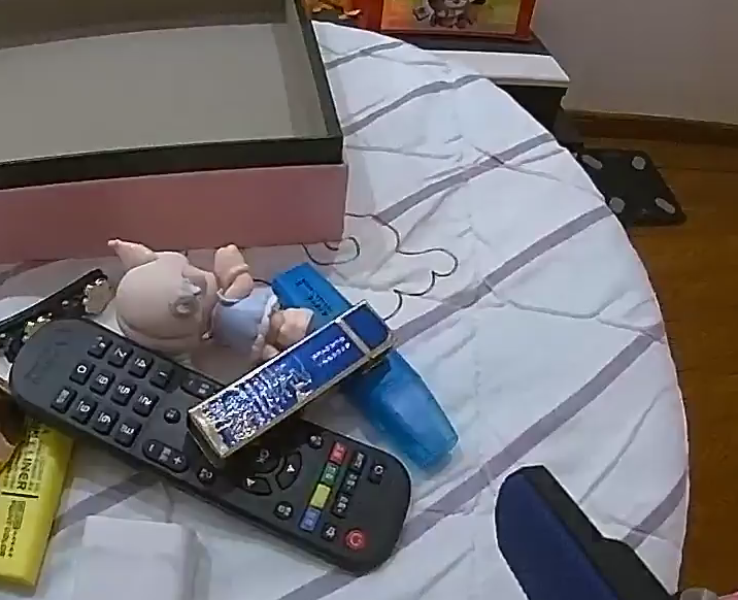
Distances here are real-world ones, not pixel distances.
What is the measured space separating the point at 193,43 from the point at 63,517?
32.2cm

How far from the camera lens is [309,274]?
27.3 centimetres

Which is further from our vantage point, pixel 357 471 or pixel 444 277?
pixel 444 277

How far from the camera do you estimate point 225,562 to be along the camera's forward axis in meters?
0.200

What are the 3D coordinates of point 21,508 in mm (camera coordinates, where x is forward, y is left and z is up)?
(190, 119, -75)

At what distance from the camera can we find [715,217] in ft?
4.934

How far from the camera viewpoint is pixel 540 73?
1030 mm

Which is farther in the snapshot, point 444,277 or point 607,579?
point 444,277

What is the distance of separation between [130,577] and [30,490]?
53 mm

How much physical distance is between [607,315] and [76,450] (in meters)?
0.239

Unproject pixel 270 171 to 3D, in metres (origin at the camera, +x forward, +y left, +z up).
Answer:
(0.260, 0.040, 0.054)

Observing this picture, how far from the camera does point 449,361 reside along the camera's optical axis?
0.863 feet

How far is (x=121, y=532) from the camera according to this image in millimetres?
184

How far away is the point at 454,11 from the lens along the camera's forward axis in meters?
1.036

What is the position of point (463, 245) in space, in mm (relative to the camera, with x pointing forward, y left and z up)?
(305, -46, 26)

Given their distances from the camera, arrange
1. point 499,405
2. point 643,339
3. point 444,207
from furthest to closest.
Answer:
point 444,207 → point 643,339 → point 499,405

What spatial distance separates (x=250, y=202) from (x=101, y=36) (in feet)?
0.773

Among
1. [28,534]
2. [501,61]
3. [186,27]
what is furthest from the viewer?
[501,61]

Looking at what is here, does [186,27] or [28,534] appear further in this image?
[186,27]

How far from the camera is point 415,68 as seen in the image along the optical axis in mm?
400

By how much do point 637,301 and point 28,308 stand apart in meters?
0.286

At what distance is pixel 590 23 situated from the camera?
1347 millimetres

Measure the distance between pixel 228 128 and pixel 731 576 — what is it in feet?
3.658
